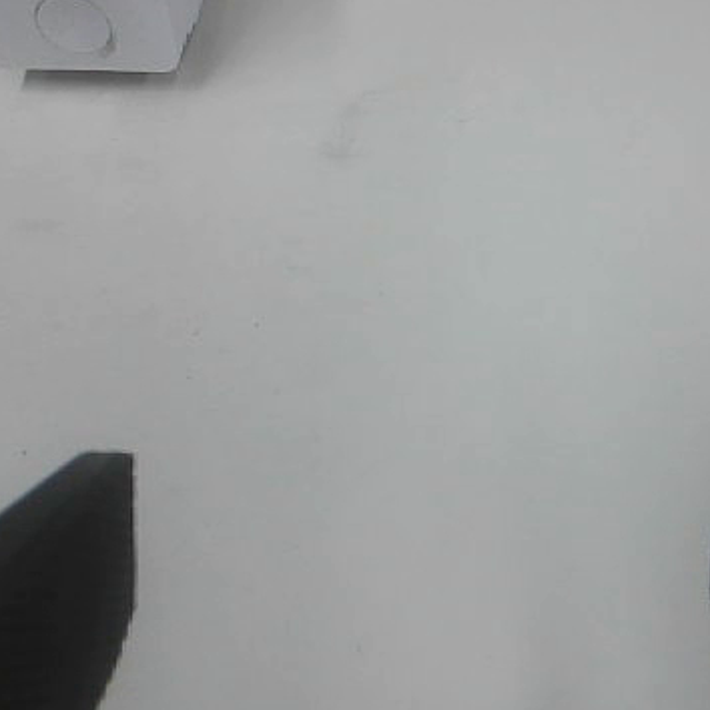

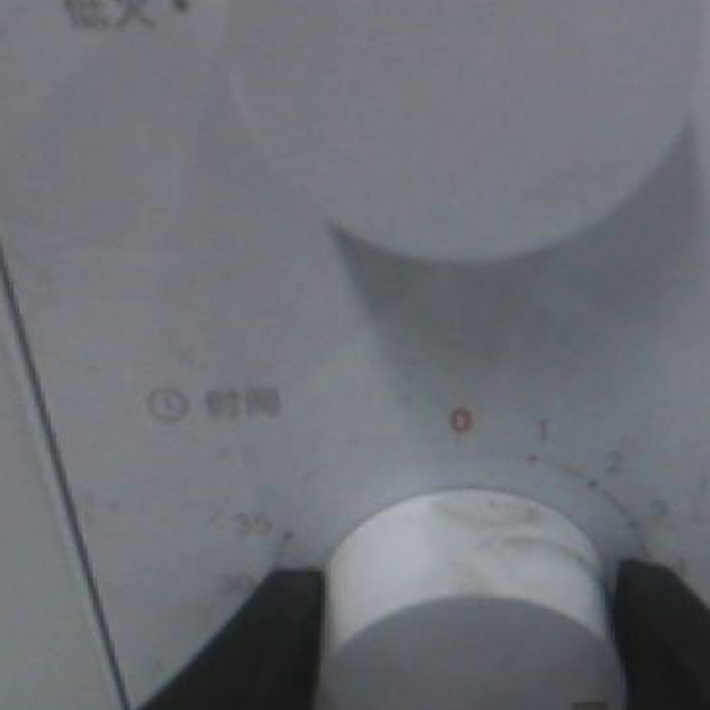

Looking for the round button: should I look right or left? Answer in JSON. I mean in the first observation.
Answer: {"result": "left"}
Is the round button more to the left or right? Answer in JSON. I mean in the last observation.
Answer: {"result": "right"}
